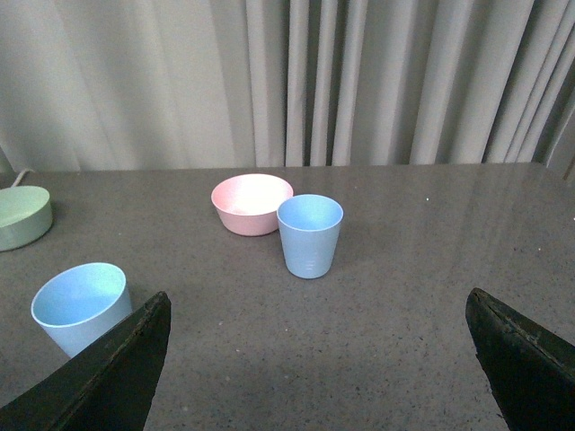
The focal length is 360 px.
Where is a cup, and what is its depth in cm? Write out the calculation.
Pixel: (308, 217)
Edge pixels: (310, 194), (310, 278)
Apparent size = 278 - 194 = 84 px
Actual size ≈ 10.5 cm
Depth = focal length × actual size / apparent size = 360 × 10.5 / 84 = 45.0 cm
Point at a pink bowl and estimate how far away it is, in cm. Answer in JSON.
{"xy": [246, 201], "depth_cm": 57.6}
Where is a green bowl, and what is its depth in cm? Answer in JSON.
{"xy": [24, 204], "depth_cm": 55.6}
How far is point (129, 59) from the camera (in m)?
0.600
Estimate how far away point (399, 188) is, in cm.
63.3
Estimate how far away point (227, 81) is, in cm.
60.5
